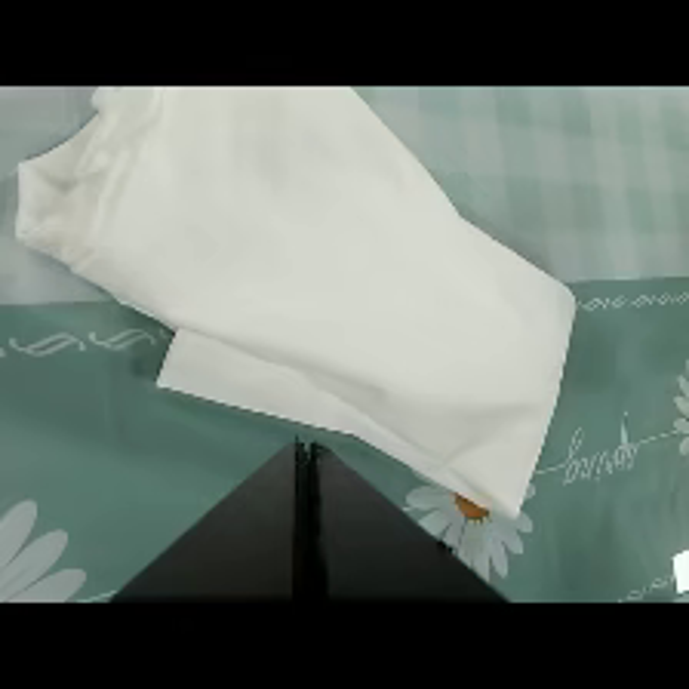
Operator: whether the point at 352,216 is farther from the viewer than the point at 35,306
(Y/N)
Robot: Y
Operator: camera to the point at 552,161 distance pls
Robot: approx. 0.56 m
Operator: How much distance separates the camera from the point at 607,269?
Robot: approx. 0.58 m
